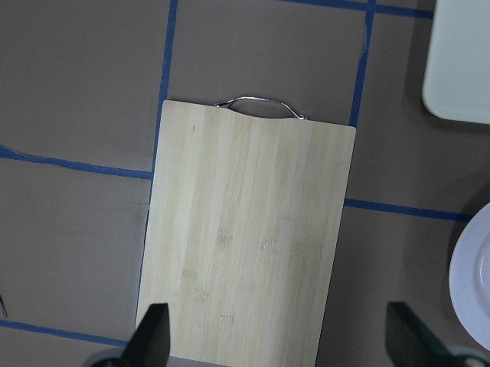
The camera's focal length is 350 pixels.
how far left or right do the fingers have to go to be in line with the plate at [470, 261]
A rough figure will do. Should be 26 cm right.
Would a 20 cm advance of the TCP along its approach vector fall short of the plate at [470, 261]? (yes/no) yes
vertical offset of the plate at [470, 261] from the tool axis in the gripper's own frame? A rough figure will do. It's 6 cm down in the gripper's frame.
